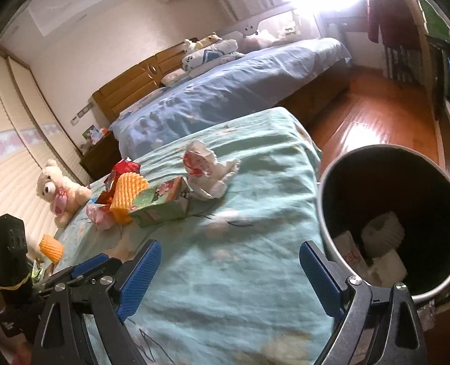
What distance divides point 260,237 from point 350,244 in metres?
0.162

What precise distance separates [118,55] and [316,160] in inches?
112.58

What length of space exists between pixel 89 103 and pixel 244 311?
9.184 feet

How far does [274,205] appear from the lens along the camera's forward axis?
178 mm

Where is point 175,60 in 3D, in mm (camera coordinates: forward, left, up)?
(2235, 712, 1783)

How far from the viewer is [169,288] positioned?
16.1cm

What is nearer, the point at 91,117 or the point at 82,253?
the point at 82,253

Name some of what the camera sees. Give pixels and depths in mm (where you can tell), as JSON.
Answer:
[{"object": "trash bin", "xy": [325, 213], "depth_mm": 160}, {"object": "cream teddy bear", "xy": [58, 190]}]

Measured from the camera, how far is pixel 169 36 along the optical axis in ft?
6.866

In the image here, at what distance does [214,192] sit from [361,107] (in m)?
1.452

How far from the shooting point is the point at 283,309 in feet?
0.355

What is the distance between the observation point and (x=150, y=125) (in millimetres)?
585

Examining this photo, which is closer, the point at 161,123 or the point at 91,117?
the point at 161,123

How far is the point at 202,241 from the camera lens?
188mm

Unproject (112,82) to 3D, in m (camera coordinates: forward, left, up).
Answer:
(1.884, 1.484, 1.341)

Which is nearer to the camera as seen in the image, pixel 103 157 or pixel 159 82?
pixel 103 157

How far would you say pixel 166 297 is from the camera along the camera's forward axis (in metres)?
0.153

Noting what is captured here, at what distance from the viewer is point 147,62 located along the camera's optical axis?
2044 millimetres
